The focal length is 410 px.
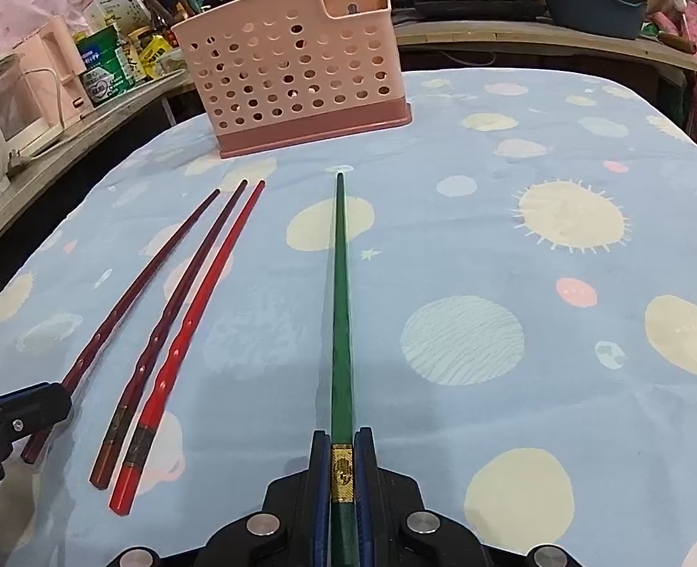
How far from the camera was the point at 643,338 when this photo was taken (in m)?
0.135

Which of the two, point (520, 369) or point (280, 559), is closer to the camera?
point (280, 559)

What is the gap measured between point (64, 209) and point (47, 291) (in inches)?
16.03

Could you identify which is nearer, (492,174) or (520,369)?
(520,369)

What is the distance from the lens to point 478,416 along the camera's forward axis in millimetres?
130

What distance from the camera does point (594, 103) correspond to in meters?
0.336

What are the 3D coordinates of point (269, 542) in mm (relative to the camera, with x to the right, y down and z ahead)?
(-15, 49, 66)

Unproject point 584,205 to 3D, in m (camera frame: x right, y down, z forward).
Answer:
(0.134, -0.049, 0.206)

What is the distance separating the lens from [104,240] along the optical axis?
1.034ft

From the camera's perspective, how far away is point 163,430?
155 mm

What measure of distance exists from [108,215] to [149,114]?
0.432 metres

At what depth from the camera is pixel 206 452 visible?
14.3 cm

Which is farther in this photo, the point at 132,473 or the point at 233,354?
the point at 233,354

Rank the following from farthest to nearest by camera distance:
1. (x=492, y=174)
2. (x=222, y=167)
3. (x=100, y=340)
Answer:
1. (x=222, y=167)
2. (x=492, y=174)
3. (x=100, y=340)

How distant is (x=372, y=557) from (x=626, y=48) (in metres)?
0.804

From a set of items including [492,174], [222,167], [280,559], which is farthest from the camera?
[222,167]

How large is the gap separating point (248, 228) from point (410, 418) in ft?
0.557

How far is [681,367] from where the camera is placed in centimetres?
12.0

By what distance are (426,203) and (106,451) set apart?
21.1 cm

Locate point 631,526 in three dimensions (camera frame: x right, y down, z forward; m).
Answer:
(0.088, 0.070, 0.087)

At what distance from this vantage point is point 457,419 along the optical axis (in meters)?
0.132

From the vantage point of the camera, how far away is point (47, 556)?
113 mm

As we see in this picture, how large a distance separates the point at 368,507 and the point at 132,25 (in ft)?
4.714
